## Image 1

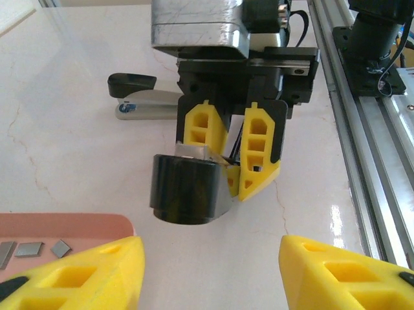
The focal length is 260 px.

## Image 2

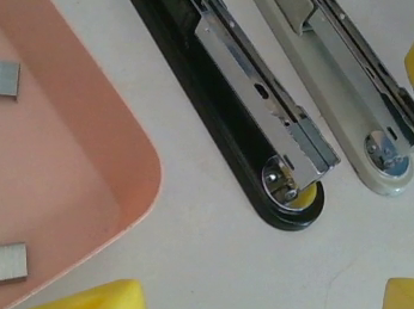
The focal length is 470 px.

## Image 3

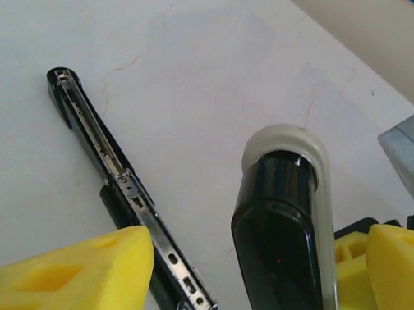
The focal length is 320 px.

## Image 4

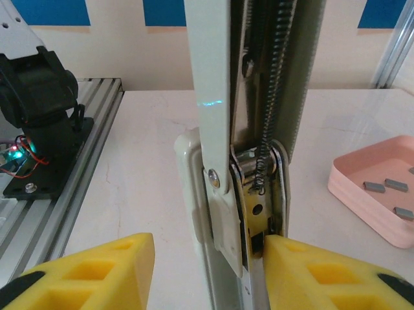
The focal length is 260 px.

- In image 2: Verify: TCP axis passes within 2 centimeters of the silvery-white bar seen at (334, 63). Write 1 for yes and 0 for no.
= 0
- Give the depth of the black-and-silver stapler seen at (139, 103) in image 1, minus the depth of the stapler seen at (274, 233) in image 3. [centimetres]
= 26.3
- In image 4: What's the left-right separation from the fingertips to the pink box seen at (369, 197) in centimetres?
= right 18.6
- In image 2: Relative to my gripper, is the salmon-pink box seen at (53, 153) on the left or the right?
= left
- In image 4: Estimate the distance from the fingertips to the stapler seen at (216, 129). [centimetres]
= 4.9
